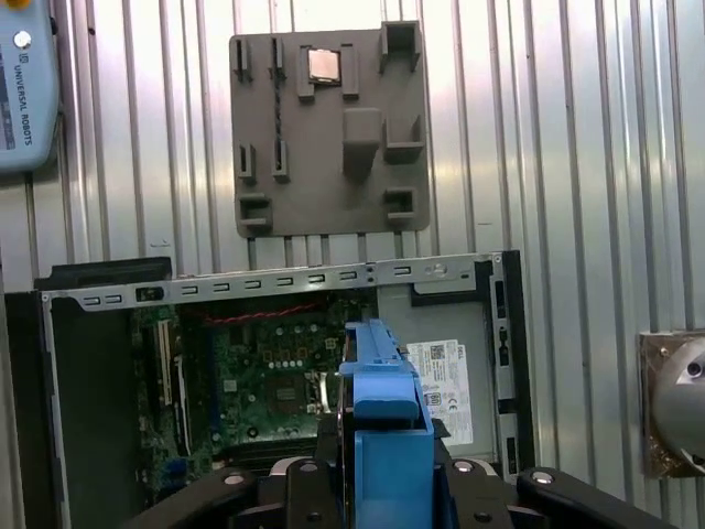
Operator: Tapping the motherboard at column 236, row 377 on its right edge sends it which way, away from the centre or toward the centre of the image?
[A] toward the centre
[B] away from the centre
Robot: [B]
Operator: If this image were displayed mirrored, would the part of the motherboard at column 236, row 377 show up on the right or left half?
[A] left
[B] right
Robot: [B]
